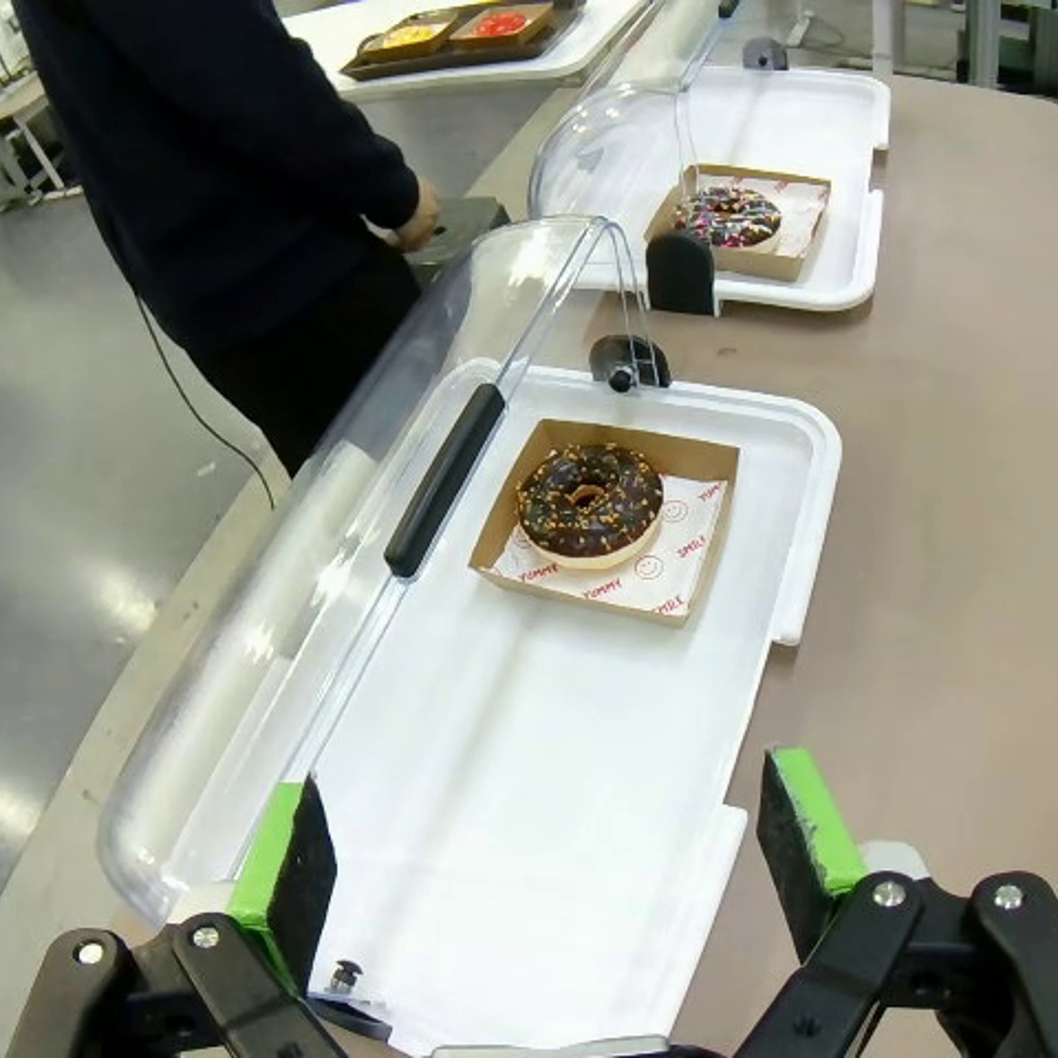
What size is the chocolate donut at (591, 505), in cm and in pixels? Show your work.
Physical size: about 9.0 cm
Opposite edges: (520, 510), (663, 502)
Size in the image = sqrt((663 - 520)^2 + (510 - 502)^2) = 143 px
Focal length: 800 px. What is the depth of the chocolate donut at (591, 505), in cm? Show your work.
Depth = focal length * physical size / size in the image = 800 * 9.0 / 143 = 50.3 cm
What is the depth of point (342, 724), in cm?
47.5
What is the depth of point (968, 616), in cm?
42.9
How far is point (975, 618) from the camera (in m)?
0.426
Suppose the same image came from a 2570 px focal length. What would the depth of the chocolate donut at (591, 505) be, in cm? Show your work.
Depth = focal length * physical size / size in the image = 2570 * 9.0 / 143 = 161.7 cm
